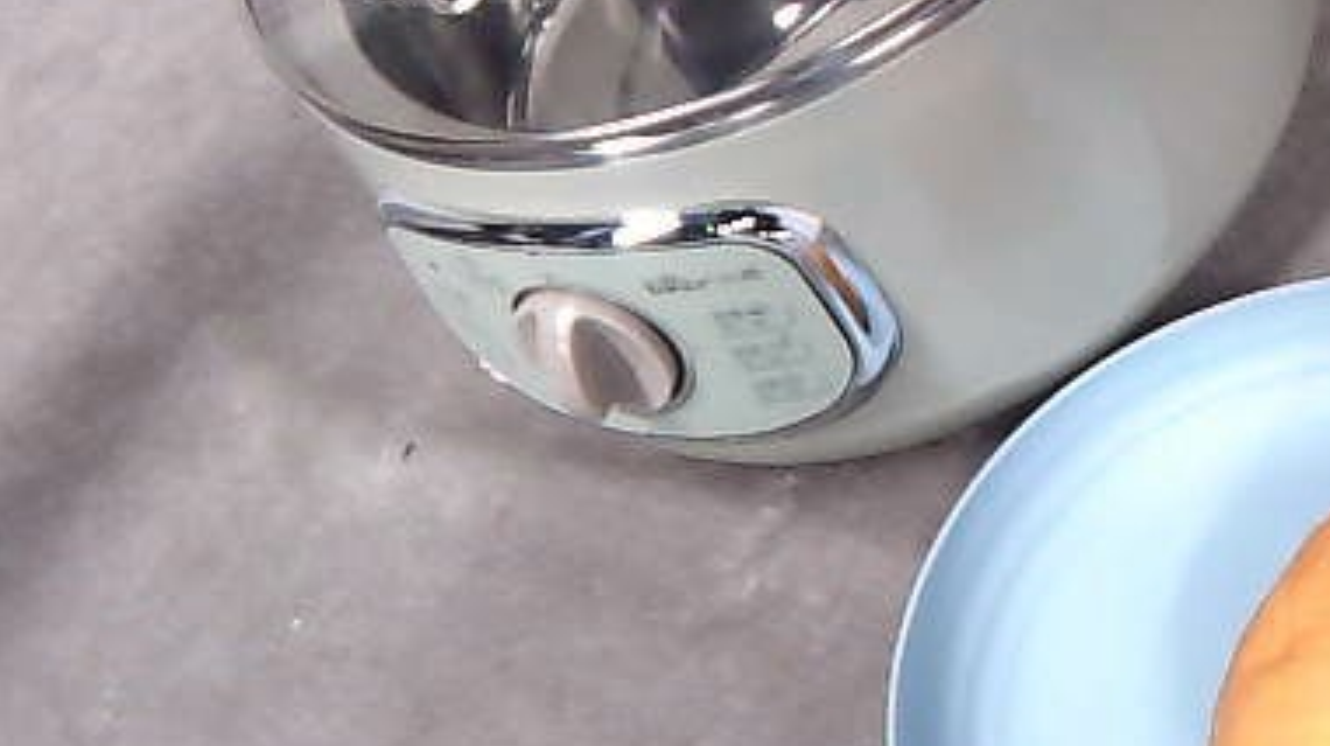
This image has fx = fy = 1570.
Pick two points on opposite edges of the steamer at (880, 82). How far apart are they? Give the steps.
Real size ≈ 23.5 cm
Endpoints: (288, 82), (1300, 82)
Size in pixels = 1300 − 288 = 1012 px
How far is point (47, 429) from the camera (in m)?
0.538
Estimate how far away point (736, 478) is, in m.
0.429
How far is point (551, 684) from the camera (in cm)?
41.8
